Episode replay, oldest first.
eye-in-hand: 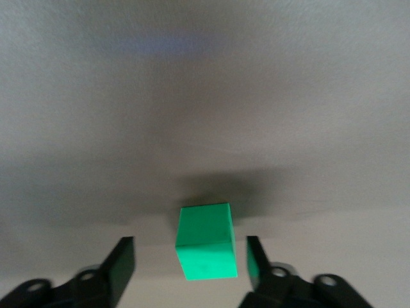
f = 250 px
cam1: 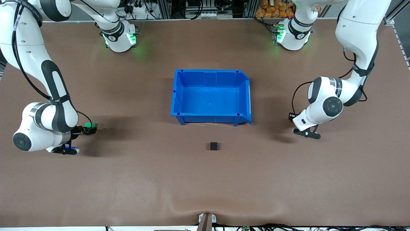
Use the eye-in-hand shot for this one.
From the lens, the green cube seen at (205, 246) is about 14.8 cm away.
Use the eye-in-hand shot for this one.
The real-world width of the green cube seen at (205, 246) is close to 3.7 cm.
